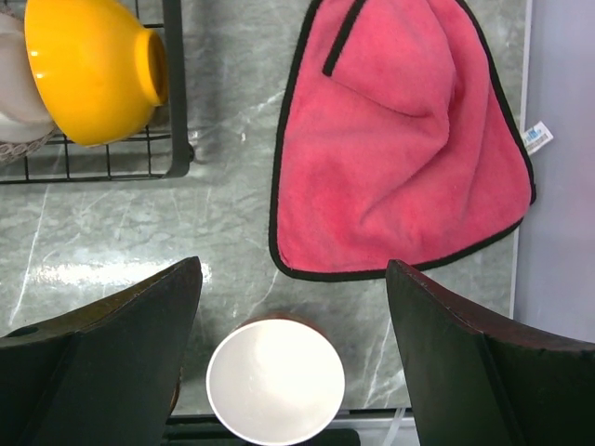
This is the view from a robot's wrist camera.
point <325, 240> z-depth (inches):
13.5
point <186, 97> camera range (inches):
13.0
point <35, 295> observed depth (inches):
14.0
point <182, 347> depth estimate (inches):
5.0
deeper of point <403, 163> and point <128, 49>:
point <403, 163>
